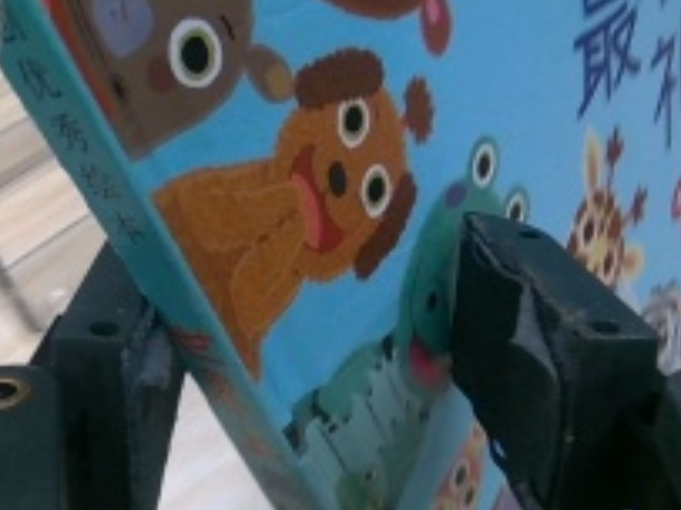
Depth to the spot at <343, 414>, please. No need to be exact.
approximately 0.09 metres

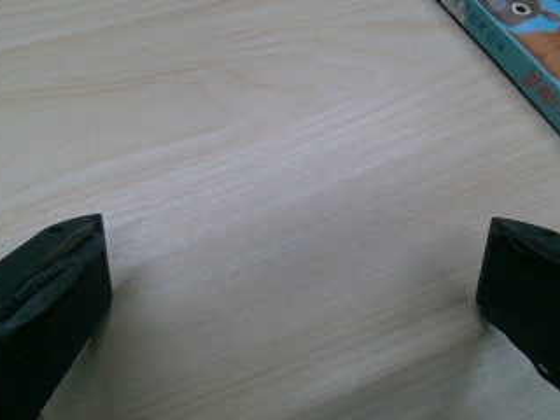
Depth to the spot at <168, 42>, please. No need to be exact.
approximately 0.14 metres

